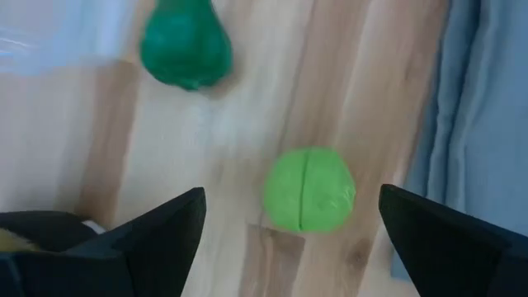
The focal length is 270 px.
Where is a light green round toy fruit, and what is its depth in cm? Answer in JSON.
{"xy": [309, 189], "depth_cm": 13.6}
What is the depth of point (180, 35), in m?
0.129
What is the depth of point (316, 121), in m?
0.172
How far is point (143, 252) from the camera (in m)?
0.065
